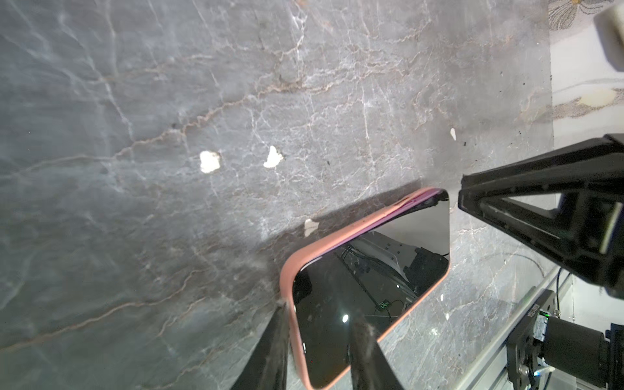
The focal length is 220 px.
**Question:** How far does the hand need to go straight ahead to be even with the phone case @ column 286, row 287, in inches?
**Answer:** 0.5in.

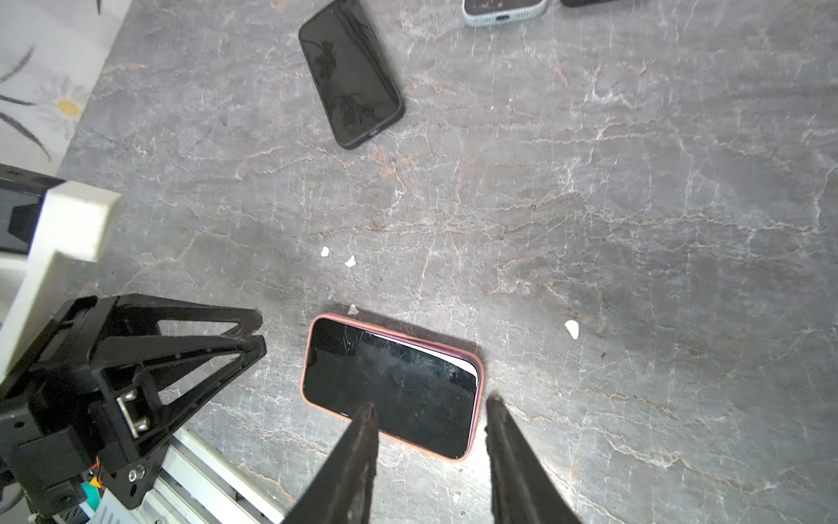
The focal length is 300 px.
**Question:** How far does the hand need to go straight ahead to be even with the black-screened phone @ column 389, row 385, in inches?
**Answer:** 4.2in.

